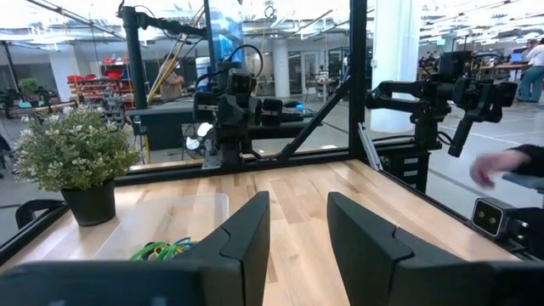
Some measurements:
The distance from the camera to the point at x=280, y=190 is 469 mm.
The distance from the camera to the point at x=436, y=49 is 3661 mm.
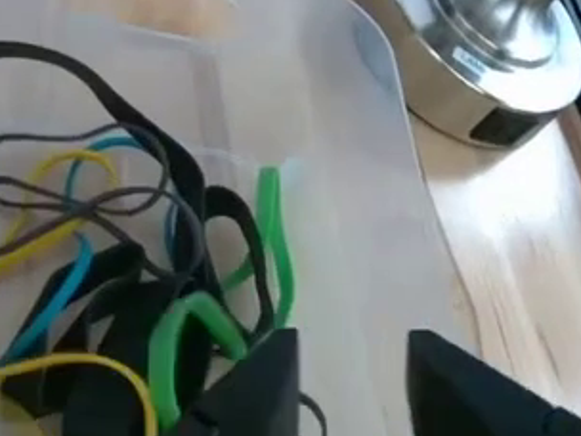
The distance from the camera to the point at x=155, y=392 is 158 mm.
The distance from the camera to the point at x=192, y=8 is 284 mm.
